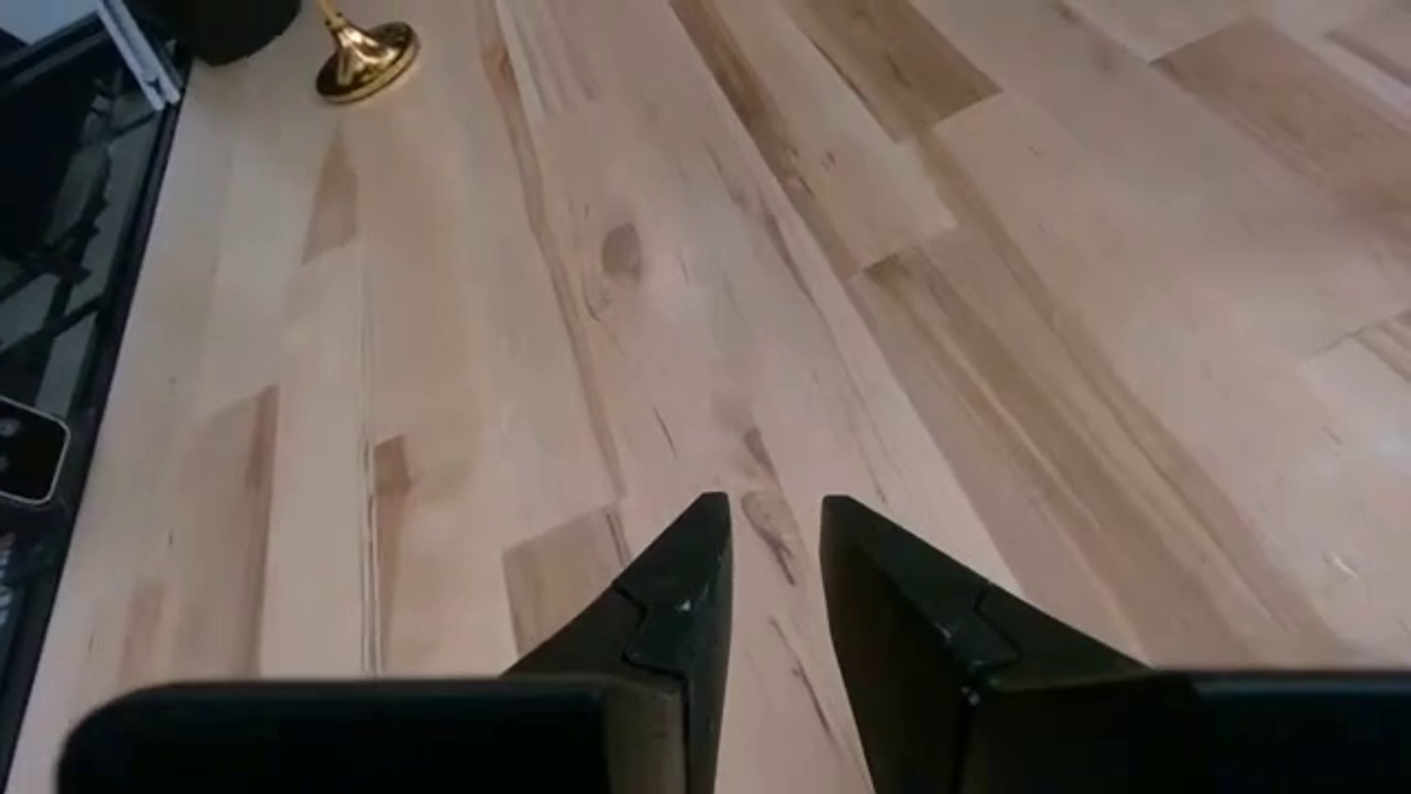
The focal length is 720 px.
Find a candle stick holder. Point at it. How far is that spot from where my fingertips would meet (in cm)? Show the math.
Where the fingertips would meet: pixel (789, 526), depth ≈ 10.9 cm
Candle stick holder: pixel (375, 51), depth ≈ 41.7 cm
Forward = object depth - fingertip depth = 41.7 - 10.9 = 30.8 cm
Right of the fingertips ≈ -21.3 cm
Down from the fingertips ≈ -22.6 cm
Straight-line distance = sqrt(forward^2 + right^2 + down^2) = sqrt(30.8^2 + (-21.3)^2 + (-22.6)^2) = 43.7 cm
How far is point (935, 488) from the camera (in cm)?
19.5
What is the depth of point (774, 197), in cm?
27.0
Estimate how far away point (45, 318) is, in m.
0.38
